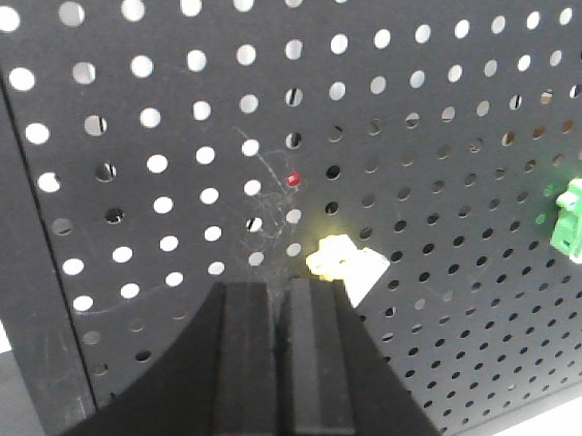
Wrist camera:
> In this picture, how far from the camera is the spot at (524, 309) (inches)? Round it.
11 in.
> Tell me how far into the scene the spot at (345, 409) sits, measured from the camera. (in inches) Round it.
3 in.
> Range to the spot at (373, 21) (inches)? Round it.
6 in.
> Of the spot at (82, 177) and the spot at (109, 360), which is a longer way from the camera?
The spot at (109, 360).
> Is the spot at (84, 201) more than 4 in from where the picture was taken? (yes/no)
Yes.
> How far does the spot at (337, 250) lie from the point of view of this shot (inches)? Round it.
8 in.
